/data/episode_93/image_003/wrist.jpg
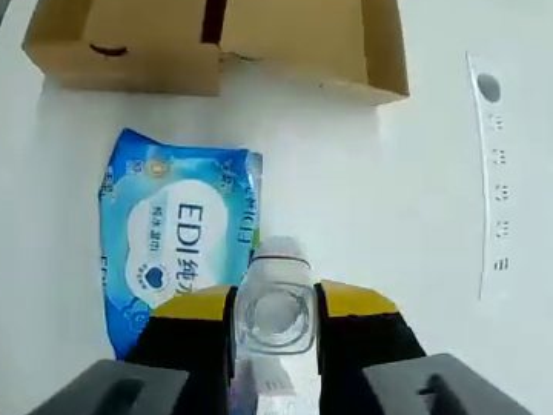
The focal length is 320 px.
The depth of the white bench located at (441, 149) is 0.300 m.
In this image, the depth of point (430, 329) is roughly 0.295 m.
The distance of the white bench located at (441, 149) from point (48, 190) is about 0.385 m.
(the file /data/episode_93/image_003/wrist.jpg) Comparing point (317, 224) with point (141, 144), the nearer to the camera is point (141, 144).
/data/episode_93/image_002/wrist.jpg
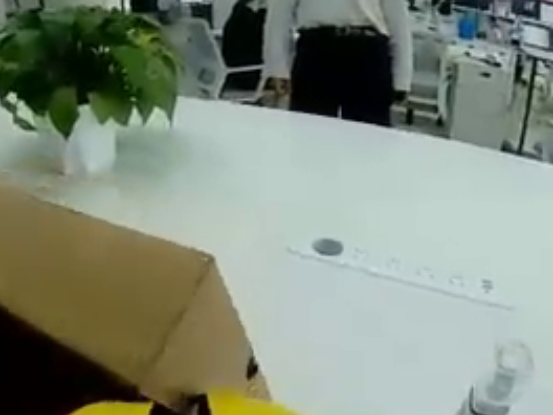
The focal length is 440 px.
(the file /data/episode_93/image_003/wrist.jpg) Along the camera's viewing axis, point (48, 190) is 0.244 m out.
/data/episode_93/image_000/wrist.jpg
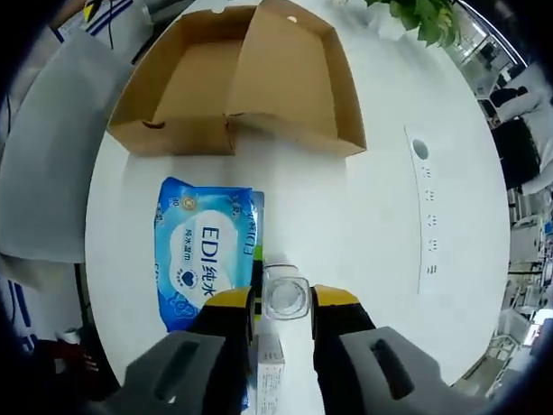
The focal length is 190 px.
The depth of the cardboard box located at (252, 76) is 0.170 m.
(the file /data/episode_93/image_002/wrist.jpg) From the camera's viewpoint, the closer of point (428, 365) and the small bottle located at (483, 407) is the small bottle located at (483, 407).
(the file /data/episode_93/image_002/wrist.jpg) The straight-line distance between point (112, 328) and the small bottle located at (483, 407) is 0.244 m.
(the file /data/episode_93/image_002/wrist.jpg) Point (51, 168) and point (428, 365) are 0.693 m apart.
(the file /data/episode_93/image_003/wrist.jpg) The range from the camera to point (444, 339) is 0.297 m.
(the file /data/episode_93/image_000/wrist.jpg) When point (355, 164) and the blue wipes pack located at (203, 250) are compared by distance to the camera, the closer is the blue wipes pack located at (203, 250).
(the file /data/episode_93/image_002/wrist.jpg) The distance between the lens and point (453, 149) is 0.948 m.
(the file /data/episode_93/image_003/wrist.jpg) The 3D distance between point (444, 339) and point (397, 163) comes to 0.199 m.
